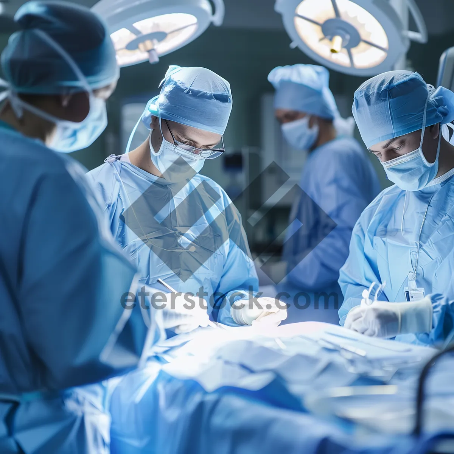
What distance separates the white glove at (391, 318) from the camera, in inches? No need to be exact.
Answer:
~68in
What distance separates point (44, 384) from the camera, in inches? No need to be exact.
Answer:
~59in
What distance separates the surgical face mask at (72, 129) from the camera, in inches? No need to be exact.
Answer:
~62in
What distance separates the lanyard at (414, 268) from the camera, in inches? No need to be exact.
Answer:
~75in
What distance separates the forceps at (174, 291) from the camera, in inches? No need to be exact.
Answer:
~75in
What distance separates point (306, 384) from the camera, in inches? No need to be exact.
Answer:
~59in
